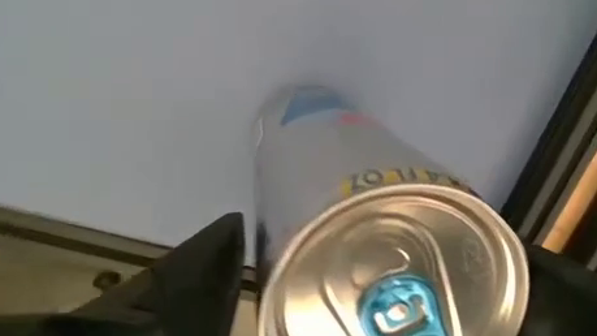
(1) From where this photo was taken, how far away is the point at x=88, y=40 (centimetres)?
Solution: 17.8
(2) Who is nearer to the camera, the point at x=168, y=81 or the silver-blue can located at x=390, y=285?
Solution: silver-blue can located at x=390, y=285
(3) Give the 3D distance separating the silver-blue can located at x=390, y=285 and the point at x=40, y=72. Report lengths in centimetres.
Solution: 17.2
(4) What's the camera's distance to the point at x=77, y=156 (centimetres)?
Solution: 19.3
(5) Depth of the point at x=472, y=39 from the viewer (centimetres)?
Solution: 18.9
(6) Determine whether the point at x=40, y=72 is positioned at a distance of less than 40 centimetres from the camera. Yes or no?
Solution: yes
